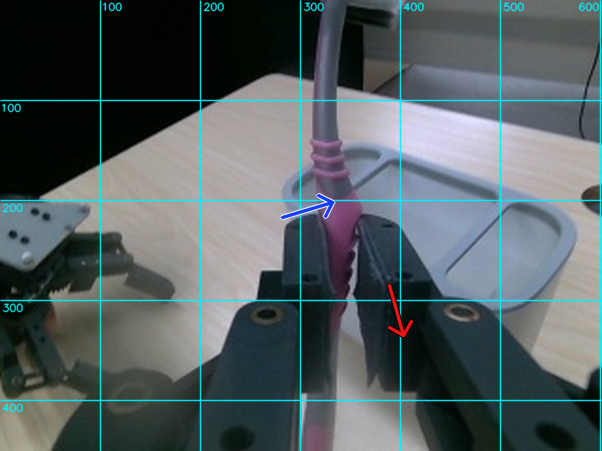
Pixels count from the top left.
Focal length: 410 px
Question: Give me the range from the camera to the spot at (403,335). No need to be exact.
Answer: approx. 76 mm

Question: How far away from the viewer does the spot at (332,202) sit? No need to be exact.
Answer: approx. 91 mm

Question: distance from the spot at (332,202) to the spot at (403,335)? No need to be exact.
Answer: approx. 32 mm

